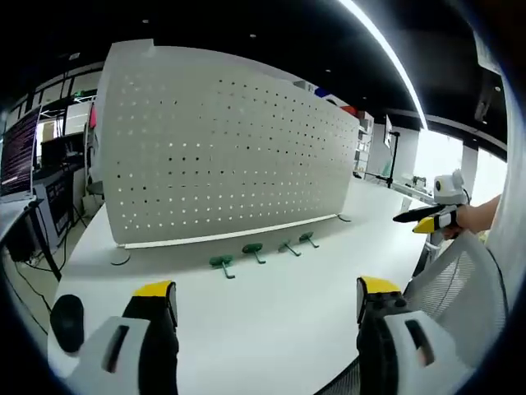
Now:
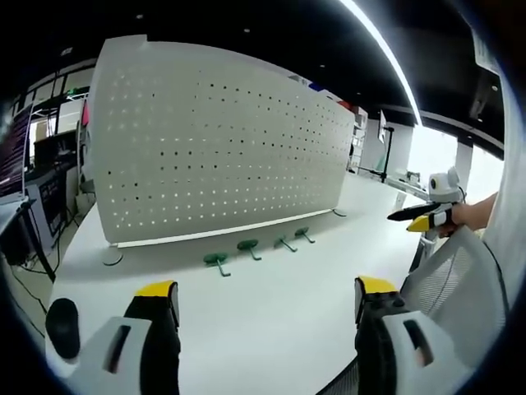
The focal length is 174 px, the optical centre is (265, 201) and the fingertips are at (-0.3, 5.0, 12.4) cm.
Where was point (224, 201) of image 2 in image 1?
[230, 205]
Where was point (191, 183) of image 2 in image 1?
[198, 187]
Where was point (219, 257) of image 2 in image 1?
[224, 260]
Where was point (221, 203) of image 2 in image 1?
[227, 208]
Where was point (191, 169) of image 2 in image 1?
[199, 175]
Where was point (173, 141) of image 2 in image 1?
[180, 147]
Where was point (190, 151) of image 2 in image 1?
[197, 156]
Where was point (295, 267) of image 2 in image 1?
[299, 271]
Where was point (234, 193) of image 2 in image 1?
[240, 198]
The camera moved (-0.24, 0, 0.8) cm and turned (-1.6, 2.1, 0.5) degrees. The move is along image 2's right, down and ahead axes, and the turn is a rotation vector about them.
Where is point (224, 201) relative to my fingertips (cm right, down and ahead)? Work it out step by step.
In image 1: (230, 205)
Lens distortion: small
Corrected for the turn = (230, 205) rotated by (1.6, -2.1, -0.5) degrees = (223, 200)
Parallax in x = 223 - 224 = -1 px, too small to triangulate
Depth ~ 36.3 cm
Right of the camera = (x - centre x) * depth / focal length = (224 - 265) * 36.3 / 174 = -8.6 cm
Down from the camera = (y - centre y) * depth / focal length = (201 - 201) * 36.3 / 174 = 0.0 cm
Offset = (right, down, depth) - fingertips = (-8.6, 0.0, 36.3) - (-0.3, 5.0, 12.4) = (-8.3, -5.0, 23.9) cm
Would closing now pinch that exact spot? no
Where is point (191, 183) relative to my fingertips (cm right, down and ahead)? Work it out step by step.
In image 1: (198, 187)
Lens distortion: small
Corrected for the turn = (198, 187) rotated by (1.6, -2.1, -0.5) degrees = (190, 182)
Parallax in x = 190 - 191 = -1 px, too small to triangulate
Depth ~ 30.7 cm
Right of the camera ~ -14.0 cm
Down from the camera ~ -3.4 cm
Offset = (right, down, depth) - fingertips = (-14.0, -3.4, 30.7) - (-0.3, 5.0, 12.4) = (-13.7, -8.4, 18.3) cm
Would closing now pinch that exact spot? no
